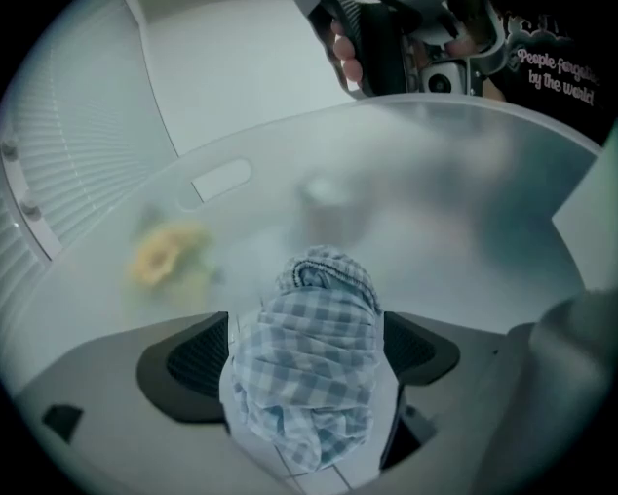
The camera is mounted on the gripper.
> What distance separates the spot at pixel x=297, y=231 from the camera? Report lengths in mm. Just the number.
305
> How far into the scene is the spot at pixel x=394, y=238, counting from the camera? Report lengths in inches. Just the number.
11.1
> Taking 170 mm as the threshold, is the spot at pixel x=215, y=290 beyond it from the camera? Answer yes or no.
Yes
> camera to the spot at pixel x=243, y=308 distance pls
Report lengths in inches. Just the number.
10.5
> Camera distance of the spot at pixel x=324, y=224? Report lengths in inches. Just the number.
12.0
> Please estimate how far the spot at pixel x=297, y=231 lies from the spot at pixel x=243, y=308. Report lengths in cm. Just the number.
19.1
